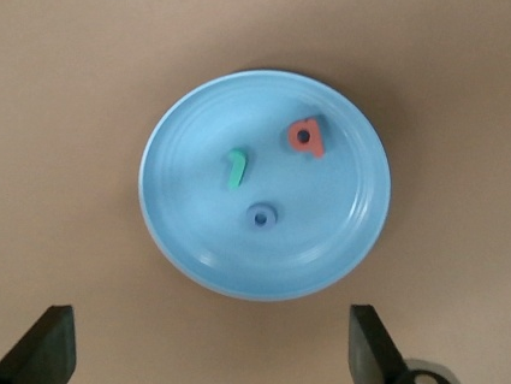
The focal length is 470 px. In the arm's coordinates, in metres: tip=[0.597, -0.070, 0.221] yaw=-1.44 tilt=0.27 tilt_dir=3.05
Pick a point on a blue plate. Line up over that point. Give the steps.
Blue plate: at (179, 242)
Going straight down, the gripper lands at: (245, 122)
Error right in the image: about -0.058 m
Error up in the image: about -0.101 m
Image right, in the arm's axes = (cos(yaw), sin(yaw)) = (cos(-1.44), sin(-1.44)) = (0.130, -0.991)
Image up, in the arm's axes = (-sin(yaw), cos(yaw)) = (0.991, 0.130)
Move = error right * image right + error up * image up = -0.058 * (0.130, -0.991) + (-0.101) * (0.991, 0.130) = (-0.108, 0.044) m
Target = tip + move = (0.597, -0.070) + (-0.108, 0.044) = (0.489, -0.026) m
Length of the move = sqrt((-0.108)^2 + 0.044^2) = 0.117 m
Lined up before the move (within 0.02 m)? 0.117 >= 0.02, so no
